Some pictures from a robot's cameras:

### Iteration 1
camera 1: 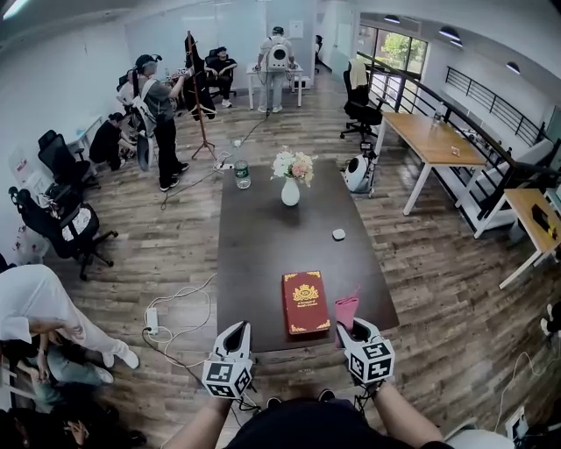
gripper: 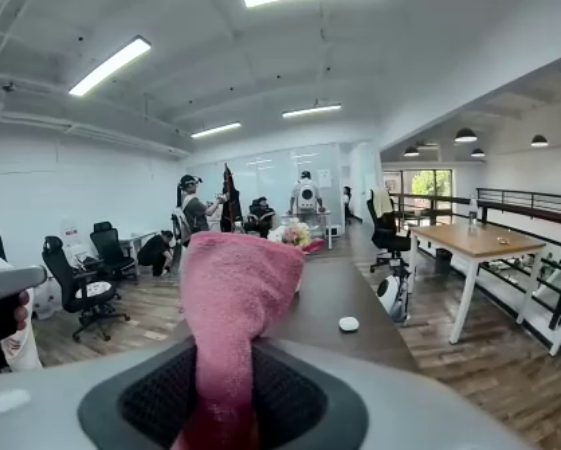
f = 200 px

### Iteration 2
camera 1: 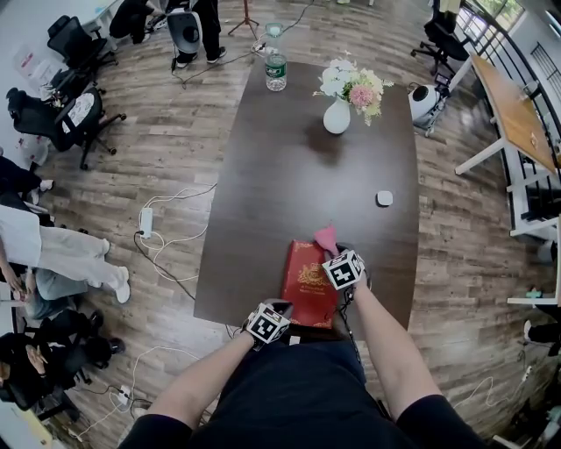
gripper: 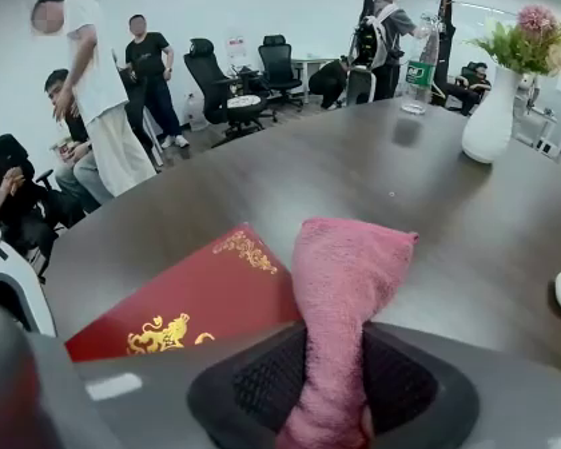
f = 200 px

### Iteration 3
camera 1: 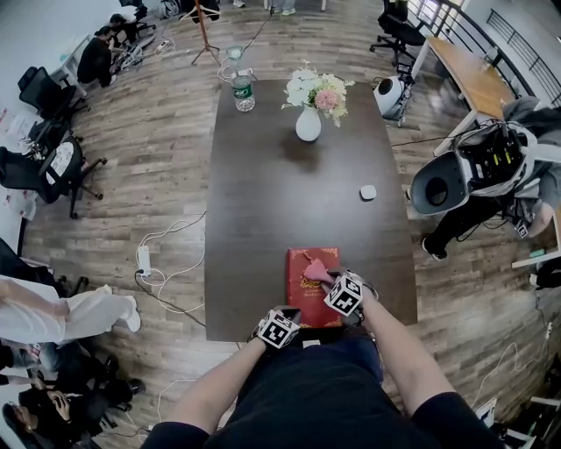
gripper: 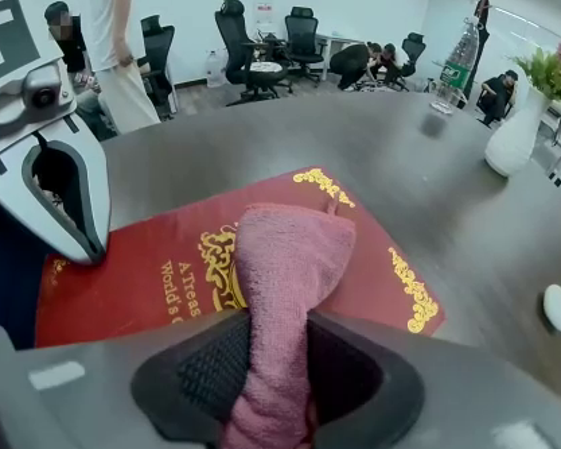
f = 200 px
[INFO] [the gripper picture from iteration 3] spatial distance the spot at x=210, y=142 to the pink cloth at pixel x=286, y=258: 0.27 metres
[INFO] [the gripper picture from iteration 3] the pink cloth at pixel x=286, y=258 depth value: 0.11 metres
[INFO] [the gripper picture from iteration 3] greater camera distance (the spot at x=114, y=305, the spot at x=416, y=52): The spot at x=416, y=52
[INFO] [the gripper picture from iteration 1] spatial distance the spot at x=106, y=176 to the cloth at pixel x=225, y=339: 4.28 metres
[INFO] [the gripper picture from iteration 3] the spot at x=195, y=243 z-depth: 0.14 metres
